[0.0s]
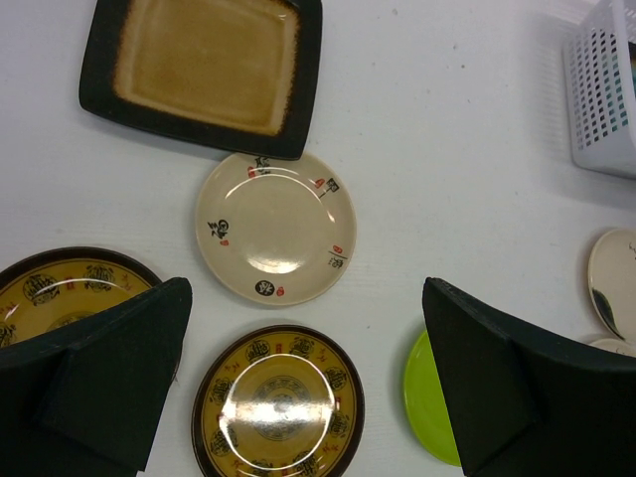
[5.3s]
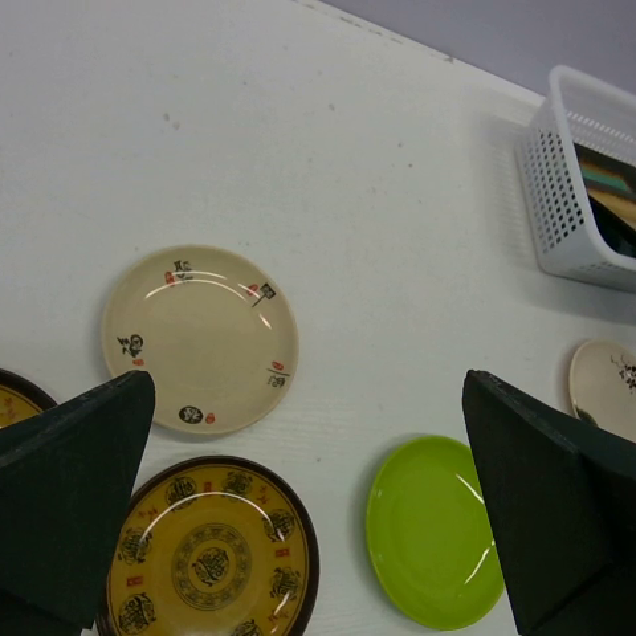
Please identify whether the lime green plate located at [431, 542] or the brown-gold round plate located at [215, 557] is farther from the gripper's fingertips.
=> The lime green plate
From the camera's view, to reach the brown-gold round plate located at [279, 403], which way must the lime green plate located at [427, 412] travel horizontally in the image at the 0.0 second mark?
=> Left
